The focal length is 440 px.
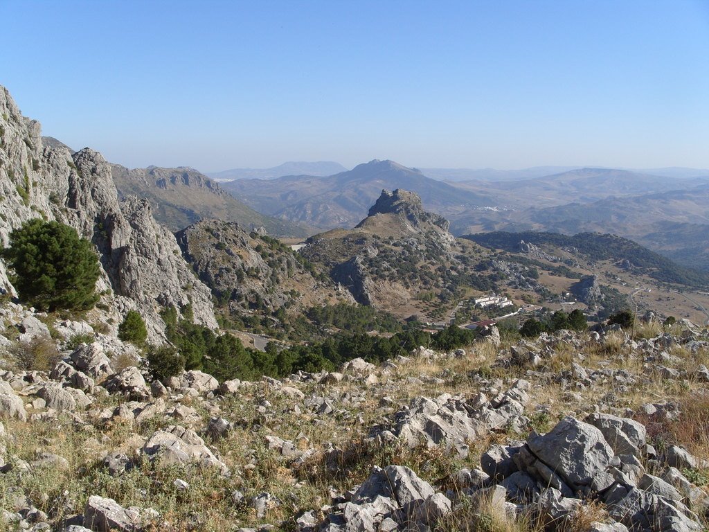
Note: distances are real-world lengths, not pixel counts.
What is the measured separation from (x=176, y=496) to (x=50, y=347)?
1208 cm

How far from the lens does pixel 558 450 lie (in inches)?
185

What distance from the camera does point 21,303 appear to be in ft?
72.4

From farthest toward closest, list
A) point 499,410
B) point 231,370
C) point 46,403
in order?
point 231,370
point 46,403
point 499,410

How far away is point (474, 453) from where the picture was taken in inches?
240

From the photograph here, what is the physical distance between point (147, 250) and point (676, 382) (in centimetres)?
6997

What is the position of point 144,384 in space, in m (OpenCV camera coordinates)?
(-5.17, 2.92, 10.71)

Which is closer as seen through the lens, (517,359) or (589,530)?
(589,530)

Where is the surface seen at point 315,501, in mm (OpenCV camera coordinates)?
(-475, 2857, 5289)

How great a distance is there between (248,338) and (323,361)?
59.0 meters

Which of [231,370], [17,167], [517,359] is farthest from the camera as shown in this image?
[17,167]

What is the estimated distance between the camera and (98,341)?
1847 cm

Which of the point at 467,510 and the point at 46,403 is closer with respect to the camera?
the point at 467,510

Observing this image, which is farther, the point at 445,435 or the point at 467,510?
the point at 445,435

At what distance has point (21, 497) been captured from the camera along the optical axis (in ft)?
16.7

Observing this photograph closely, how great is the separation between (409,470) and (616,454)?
8.26ft

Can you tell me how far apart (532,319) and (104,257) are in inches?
2147

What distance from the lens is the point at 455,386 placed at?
10.2 m

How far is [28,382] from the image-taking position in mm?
10852

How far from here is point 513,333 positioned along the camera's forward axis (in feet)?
64.2

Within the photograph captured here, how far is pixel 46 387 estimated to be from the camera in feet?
30.8

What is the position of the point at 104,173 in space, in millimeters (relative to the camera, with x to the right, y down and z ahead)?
(-39902, -14736, 69375)

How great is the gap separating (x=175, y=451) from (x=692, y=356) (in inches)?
477
